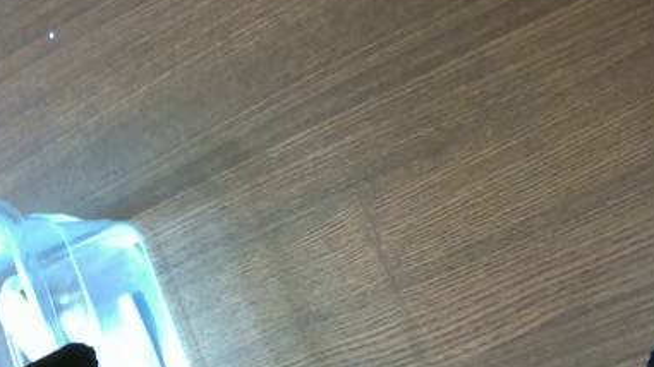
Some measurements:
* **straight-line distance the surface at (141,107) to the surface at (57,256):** 10 cm
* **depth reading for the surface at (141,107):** 34 cm
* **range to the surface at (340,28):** 30 cm
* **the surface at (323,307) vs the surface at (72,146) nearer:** the surface at (323,307)
